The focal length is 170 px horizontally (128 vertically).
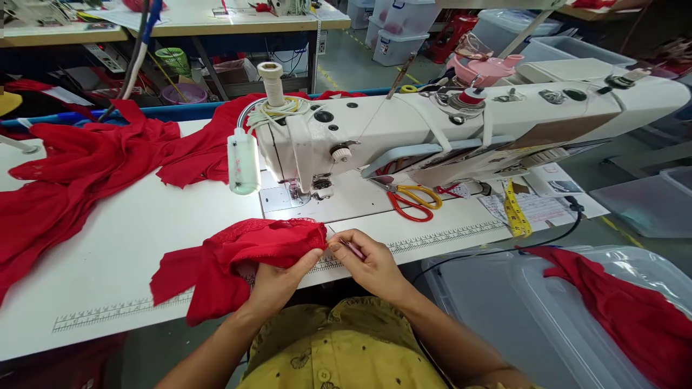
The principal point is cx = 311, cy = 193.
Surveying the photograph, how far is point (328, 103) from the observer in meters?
0.16

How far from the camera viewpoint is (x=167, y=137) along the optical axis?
39.9 cm

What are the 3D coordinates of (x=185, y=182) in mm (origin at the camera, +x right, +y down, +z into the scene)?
(-243, -29, 329)

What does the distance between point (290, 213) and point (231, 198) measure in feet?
0.40

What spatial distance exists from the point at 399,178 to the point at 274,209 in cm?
29.0

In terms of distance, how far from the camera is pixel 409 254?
30.3 cm

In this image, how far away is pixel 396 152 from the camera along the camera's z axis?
0.16 m

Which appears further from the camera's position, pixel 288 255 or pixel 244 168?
pixel 288 255

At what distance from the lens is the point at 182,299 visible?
0.823 ft

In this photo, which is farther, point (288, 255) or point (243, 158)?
point (288, 255)

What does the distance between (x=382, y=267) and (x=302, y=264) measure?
9.7 centimetres

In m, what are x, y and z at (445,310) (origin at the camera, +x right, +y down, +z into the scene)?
(0.516, 0.595, 0.652)

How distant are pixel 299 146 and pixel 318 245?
0.19 m

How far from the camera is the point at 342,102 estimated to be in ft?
0.53

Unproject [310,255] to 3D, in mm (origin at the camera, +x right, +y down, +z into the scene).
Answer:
(-1, 109, 224)

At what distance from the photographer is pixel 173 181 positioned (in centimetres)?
32.5

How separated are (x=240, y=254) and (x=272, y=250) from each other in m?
0.04

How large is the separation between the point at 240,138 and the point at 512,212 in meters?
0.50

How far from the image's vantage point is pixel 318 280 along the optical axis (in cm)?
26.9

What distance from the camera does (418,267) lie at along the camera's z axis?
734 millimetres
